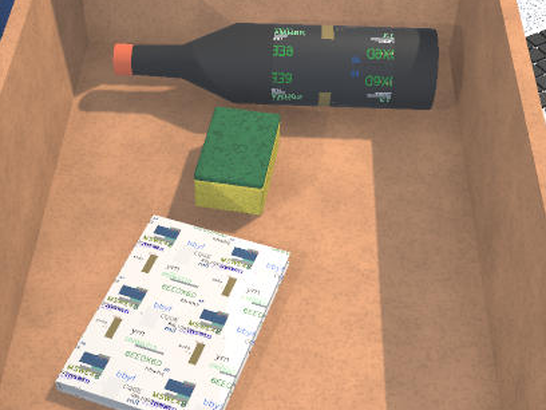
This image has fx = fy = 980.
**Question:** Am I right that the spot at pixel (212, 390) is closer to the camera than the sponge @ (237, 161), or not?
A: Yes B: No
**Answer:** A

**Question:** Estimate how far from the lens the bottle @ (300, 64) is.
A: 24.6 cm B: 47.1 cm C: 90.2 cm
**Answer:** C

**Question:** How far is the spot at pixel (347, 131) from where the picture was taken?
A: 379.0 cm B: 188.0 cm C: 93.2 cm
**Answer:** C

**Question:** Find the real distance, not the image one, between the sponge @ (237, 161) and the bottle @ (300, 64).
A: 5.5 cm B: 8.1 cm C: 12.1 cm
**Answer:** C

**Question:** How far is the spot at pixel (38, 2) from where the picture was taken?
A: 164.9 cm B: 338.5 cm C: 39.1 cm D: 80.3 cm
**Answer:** D

